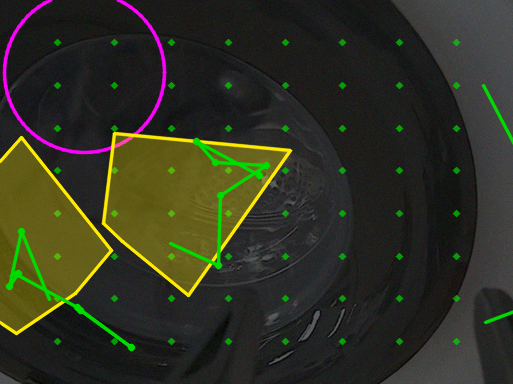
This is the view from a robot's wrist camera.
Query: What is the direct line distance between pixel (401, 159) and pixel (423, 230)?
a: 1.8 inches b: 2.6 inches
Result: b
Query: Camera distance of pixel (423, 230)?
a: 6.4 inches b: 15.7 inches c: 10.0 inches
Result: b
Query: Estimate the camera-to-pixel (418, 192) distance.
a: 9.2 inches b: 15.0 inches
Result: b
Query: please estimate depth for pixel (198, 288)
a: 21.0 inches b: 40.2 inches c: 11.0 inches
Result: a
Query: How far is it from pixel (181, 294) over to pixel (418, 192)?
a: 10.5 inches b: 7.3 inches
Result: a
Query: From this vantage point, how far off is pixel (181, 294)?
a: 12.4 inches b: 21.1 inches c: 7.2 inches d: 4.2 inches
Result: b
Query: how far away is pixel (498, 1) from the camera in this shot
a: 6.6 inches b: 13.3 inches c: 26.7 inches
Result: b
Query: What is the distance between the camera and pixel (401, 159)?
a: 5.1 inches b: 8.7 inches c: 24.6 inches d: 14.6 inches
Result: d
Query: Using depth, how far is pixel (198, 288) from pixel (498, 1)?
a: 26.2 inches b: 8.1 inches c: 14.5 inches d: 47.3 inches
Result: c
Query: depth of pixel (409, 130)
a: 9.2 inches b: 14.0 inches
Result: b
